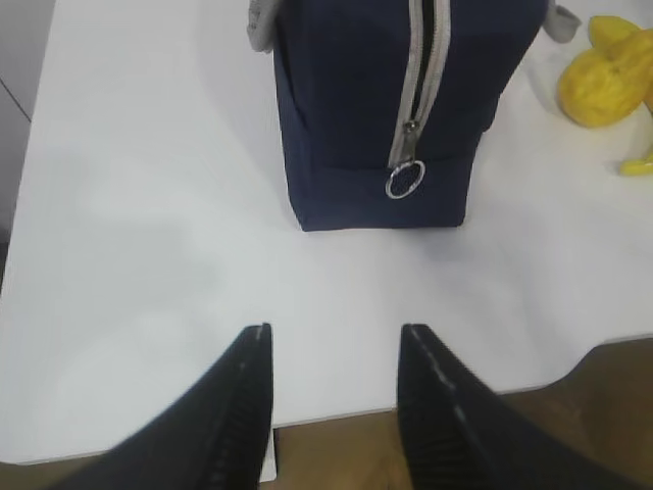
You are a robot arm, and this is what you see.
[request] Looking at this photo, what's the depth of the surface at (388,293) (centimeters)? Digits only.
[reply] 42.3
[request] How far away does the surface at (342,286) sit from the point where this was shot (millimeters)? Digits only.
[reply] 424
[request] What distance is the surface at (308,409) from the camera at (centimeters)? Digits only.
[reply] 38.4
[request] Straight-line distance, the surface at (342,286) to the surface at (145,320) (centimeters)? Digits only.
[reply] 16.3
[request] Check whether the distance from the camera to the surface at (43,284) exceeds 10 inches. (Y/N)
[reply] Y.
